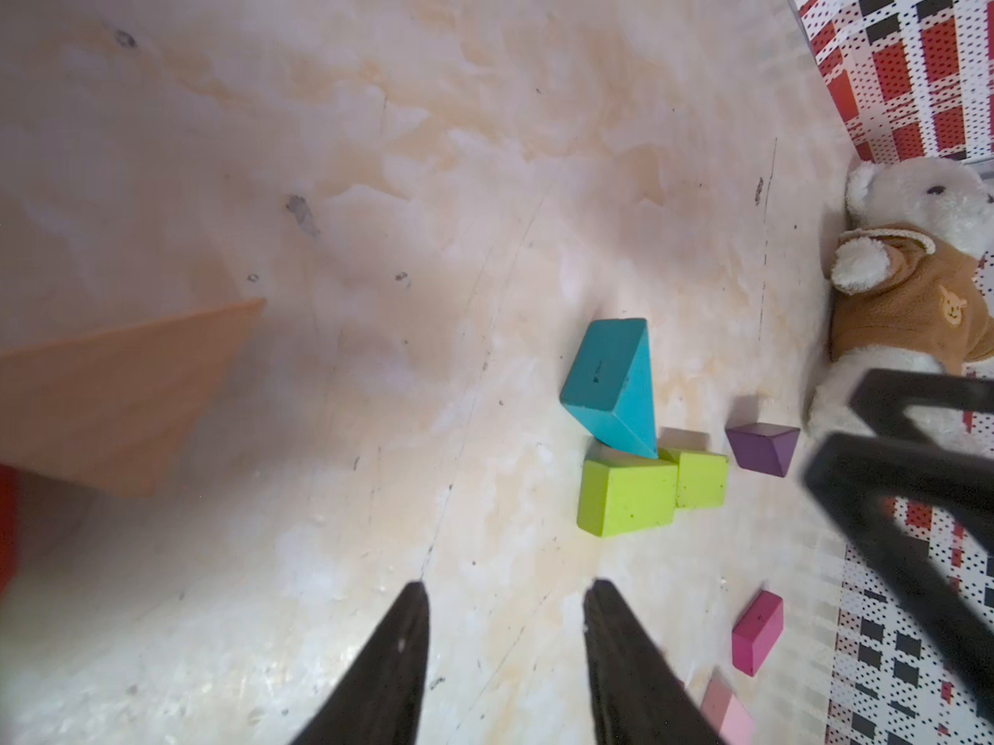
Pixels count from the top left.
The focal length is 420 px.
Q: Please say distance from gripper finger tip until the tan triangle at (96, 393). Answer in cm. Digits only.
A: 8.6
